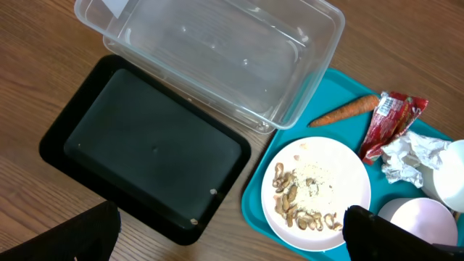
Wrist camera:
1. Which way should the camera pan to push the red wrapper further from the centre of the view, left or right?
left
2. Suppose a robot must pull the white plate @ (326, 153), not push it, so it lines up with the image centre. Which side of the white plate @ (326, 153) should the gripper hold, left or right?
left
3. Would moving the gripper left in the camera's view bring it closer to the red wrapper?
no
